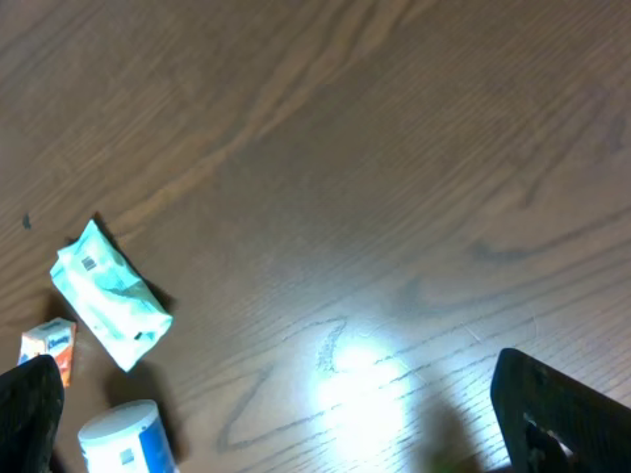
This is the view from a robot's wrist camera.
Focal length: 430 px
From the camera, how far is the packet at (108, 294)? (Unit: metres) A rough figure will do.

0.41

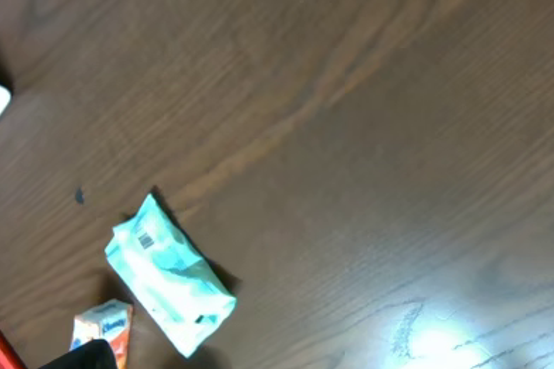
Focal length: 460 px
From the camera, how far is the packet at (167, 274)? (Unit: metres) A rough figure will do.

0.41

